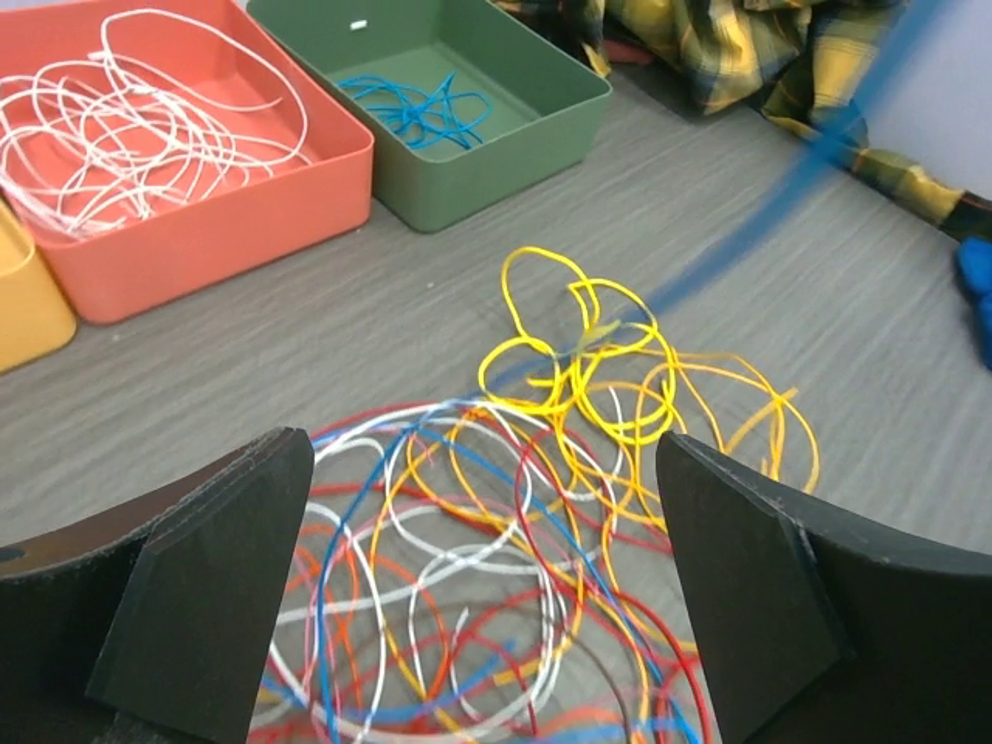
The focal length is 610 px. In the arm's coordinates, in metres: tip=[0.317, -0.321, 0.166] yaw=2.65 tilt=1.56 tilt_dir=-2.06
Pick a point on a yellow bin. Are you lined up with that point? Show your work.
Yellow bin: at (36, 316)
Spot straight below the gripper: (435, 627)
Error right in the image ≈ -0.201 m
Error up in the image ≈ 0.123 m
Image right, in the arm's axes = (cos(yaw), sin(yaw)) = (cos(2.65), sin(2.65)) = (-0.882, 0.472)
Image up, in the arm's axes = (-sin(yaw), cos(yaw)) = (-0.472, -0.882)
Move = error right × image right + error up × image up = -0.201 × (-0.882, 0.472) + 0.123 × (-0.472, -0.882) = (0.119, -0.203) m
New position = tip + move = (0.317, -0.321) + (0.119, -0.203) = (0.436, -0.524) m
Length of the move = √(0.119² + (-0.203)²) = 0.235 m
Lined up (within 0.02 m)? 0.235 ≥ 0.02, so no
